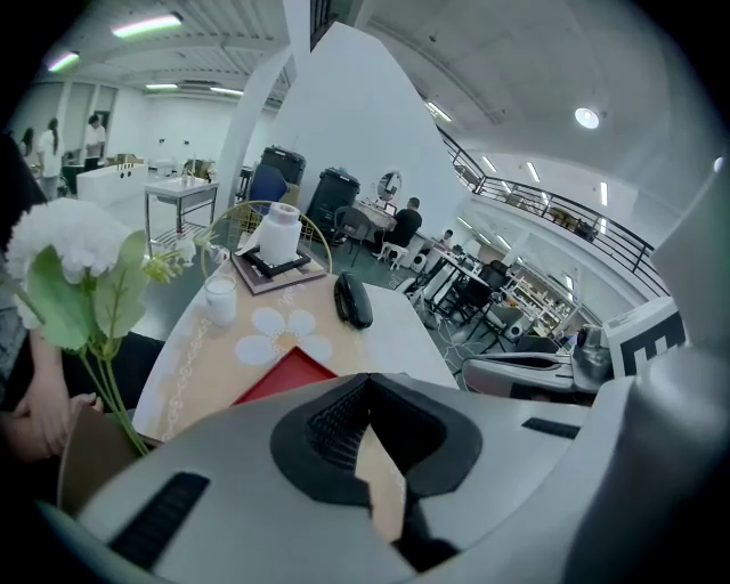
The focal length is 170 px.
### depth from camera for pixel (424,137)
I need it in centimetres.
244.5

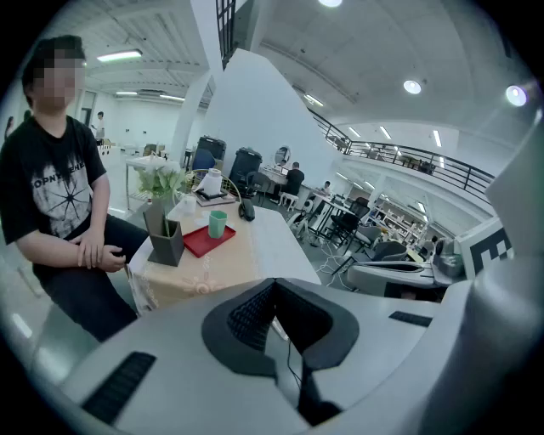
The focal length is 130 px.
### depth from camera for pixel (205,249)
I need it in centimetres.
38.4

